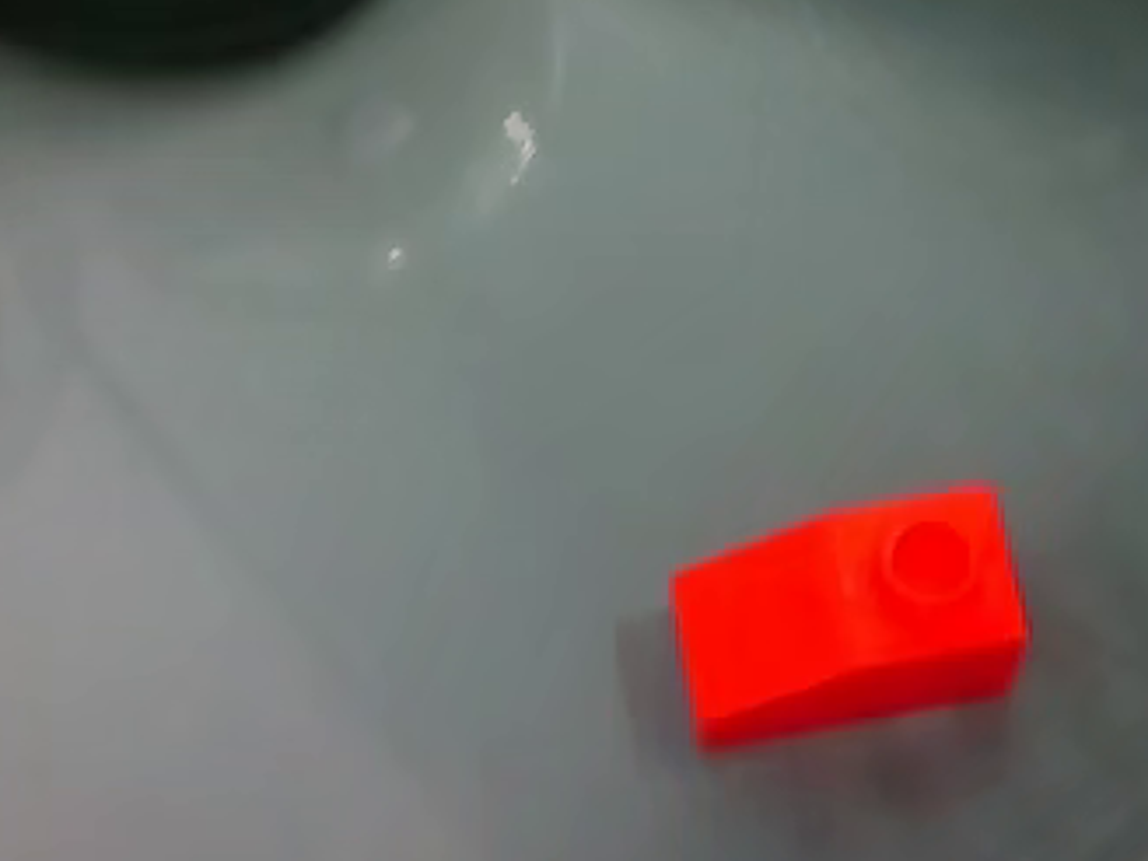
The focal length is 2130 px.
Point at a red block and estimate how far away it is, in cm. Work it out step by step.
Pixel: (848, 614)
Edge pixels: (676, 650), (1016, 584)
Span in the image = √((1016 − 676)² + (650 − 584)²) = 346 px
Actual span ≈ 3.3 cm
Depth = focal length × actual span / span in the image = 2130 × 3.3 / 346 = 20.3 cm
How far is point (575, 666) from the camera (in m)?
0.216
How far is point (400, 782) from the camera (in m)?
0.212
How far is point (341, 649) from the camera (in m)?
0.218
